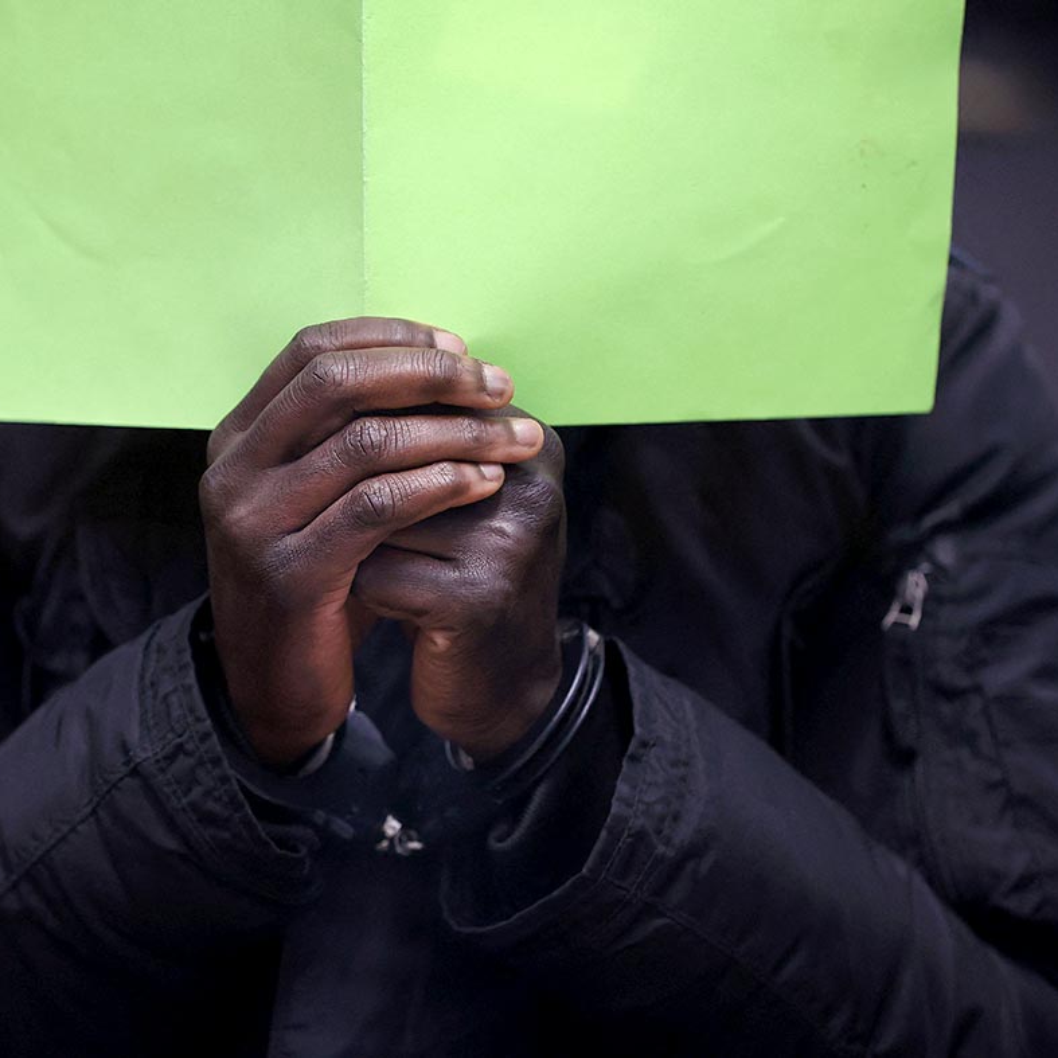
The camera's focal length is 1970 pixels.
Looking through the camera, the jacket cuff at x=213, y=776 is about 27 in away.
